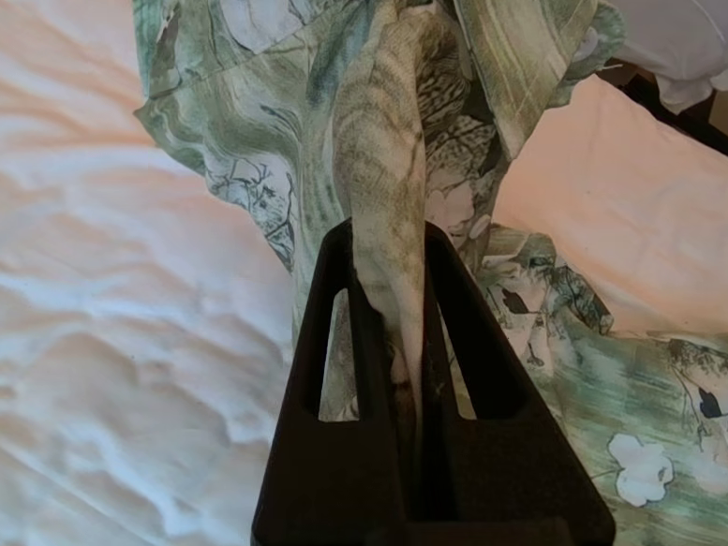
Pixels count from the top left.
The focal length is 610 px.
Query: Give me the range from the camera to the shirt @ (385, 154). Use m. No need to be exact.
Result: Approximately 0.10 m.
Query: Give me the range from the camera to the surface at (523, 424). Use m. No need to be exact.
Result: Approximately 0.08 m.
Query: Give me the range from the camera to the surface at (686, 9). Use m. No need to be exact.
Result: Approximately 1.00 m.
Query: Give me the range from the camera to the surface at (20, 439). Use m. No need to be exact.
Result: Approximately 0.34 m.
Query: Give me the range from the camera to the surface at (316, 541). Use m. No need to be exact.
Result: Approximately 0.07 m.
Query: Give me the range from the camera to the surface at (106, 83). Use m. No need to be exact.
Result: Approximately 0.44 m.
